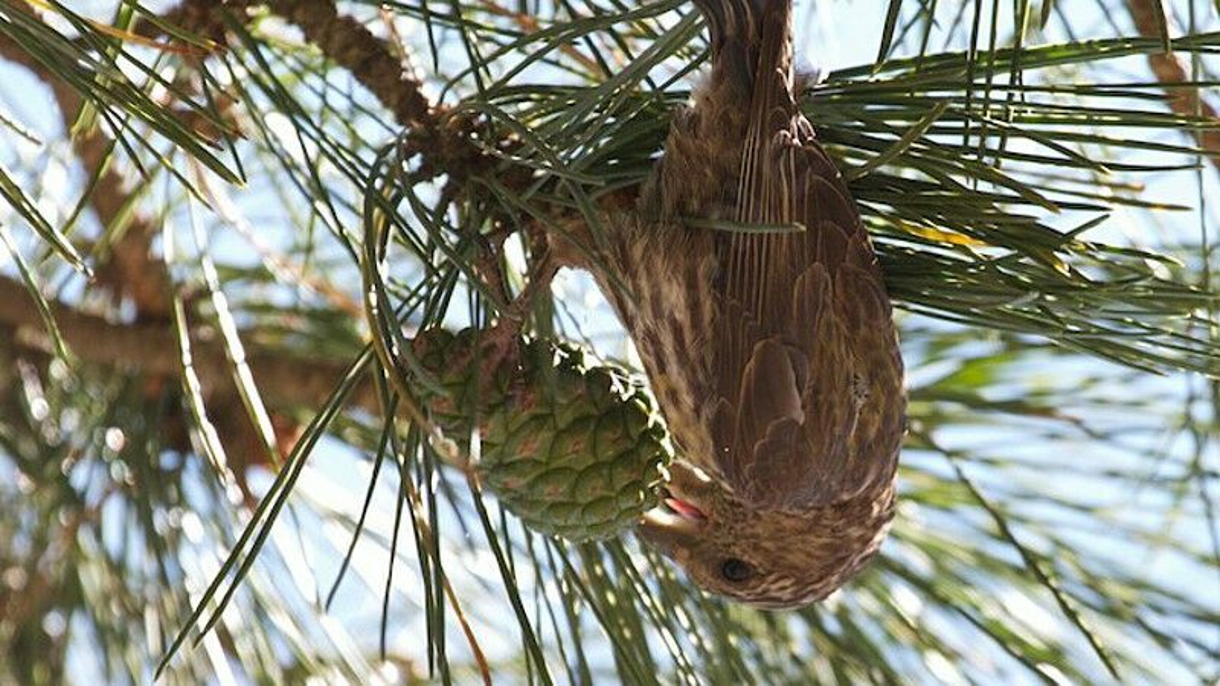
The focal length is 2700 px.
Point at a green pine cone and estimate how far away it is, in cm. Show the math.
Position in the image: (548, 433)
Endpoints: (414, 345), (654, 500)
Span in the image = √((654 - 414)² + (500 - 345)²) = 286 px
Actual span ≈ 4.7 cm
Distance = focal length · actual span / span in the image = 2700 · 4.7 / 286 = 44.4 cm
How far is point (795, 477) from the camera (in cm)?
44.0
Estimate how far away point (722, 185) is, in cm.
43.9
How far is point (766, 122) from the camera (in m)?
0.432
